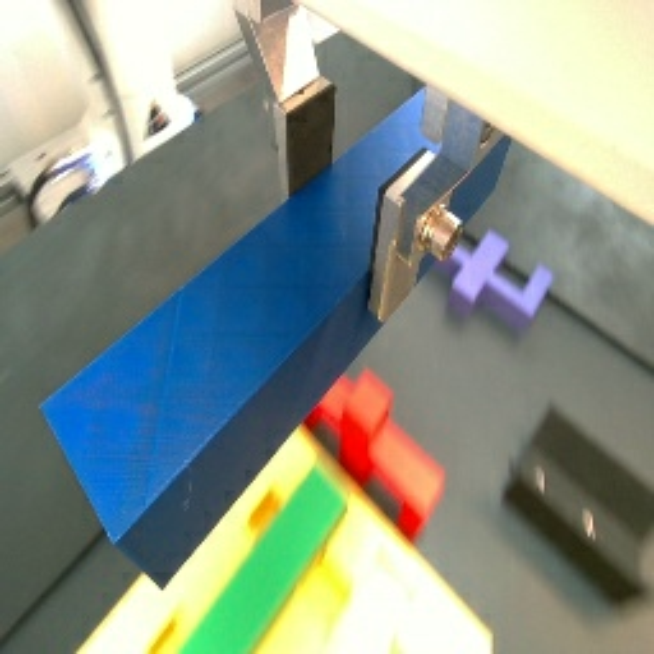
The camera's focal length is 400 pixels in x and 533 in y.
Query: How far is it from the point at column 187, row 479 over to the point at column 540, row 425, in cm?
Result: 41.6
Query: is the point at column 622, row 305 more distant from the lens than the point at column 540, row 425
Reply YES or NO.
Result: YES
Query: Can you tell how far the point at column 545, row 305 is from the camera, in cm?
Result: 53.0
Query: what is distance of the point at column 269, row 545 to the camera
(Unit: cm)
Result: 30.9
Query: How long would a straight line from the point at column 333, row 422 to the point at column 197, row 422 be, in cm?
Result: 28.0
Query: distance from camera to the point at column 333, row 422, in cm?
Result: 38.7
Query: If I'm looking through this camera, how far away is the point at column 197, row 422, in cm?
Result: 11.5
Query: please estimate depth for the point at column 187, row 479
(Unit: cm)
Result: 11.3
